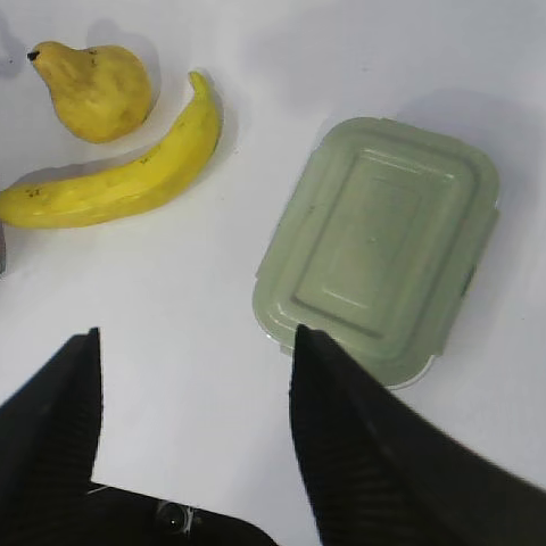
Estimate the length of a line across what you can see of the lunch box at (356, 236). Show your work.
True span ≈ 10.8 cm
Edge pixels: (285, 207), (469, 284)
Span in pixels = √((469 − 285)² + (284 − 207)²) = 199 px
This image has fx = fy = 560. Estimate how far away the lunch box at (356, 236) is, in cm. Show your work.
Distance = focal length × true span / span in pixels = 560 × 10.8 / 199 = 30.4 cm
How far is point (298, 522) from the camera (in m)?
0.348
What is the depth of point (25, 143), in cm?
47.3
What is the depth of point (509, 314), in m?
0.339
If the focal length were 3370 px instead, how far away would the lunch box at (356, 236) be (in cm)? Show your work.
Distance = focal length × true span / span in pixels = 3370 × 10.8 / 199 = 182.9 cm
